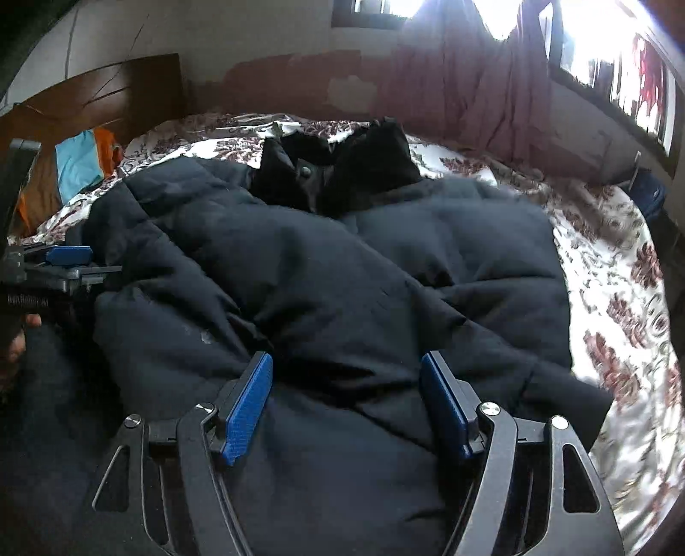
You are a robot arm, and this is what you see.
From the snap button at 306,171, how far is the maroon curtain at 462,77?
Looks like 82.1 centimetres.
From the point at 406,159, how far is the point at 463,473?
Looks like 27.9 centimetres.
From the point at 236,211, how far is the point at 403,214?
Looks like 12.0 centimetres.
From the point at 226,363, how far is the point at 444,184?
Looks like 24.1 centimetres.
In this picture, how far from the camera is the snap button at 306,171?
I'd say 29.7 centimetres.
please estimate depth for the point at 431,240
It's roughly 16.0 centimetres from the lens.
